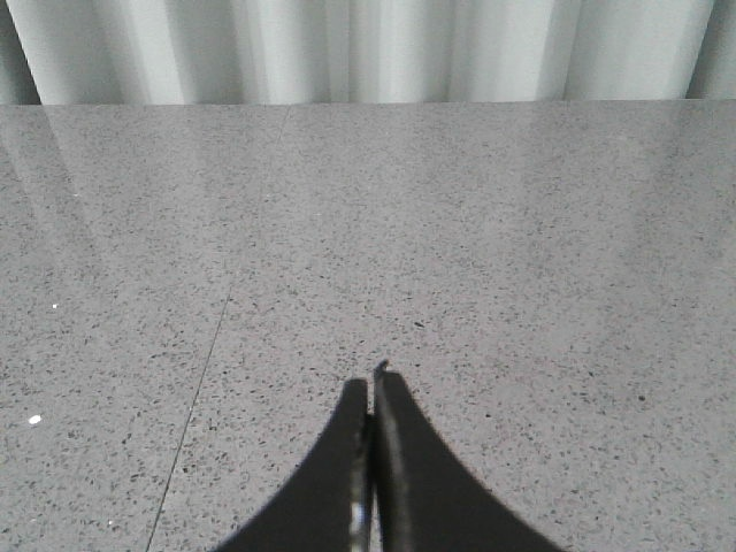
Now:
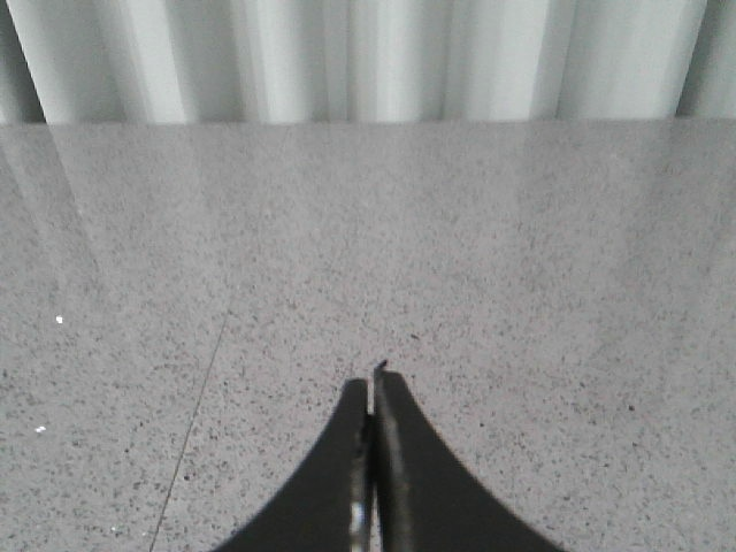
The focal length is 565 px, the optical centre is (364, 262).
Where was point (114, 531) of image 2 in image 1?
[111, 525]
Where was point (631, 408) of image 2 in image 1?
[642, 398]
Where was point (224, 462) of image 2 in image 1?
[224, 454]
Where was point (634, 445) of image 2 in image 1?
[644, 437]
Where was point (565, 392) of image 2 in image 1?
[573, 382]
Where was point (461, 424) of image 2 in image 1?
[467, 415]
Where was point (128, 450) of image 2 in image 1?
[125, 441]
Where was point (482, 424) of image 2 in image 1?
[488, 415]
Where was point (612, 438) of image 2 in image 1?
[622, 429]
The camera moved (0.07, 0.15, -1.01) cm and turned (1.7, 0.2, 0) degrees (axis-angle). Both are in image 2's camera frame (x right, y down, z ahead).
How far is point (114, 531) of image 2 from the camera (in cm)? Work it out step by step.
Match in image 1: (111, 525)
Lens distortion: small
Without the rotation = (111, 525) rotated by (-1.7, -0.2, 0) degrees = (105, 546)
Shift in y = 546 - 531 = 15 px
Pixels from centre = 546 - 262 = 284 px
Depth = (focal length · move down - pixels from centre · move ahead) / shift = (565 · 0.15 - 284 · (-1.01)) / 15 = (84.75 - (-286.84)) / 15 = 371.59 / 15 = 24.8 cm
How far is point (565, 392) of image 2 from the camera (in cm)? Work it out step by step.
Match in image 1: (573, 382)
Lens distortion: small
Without the rotation = (573, 382) rotated by (-1.7, -0.2, 0) degrees = (572, 399)
Shift in x = 572 - 565 = 7 px, too small to triangulate
Depth ≈ 31.9 cm
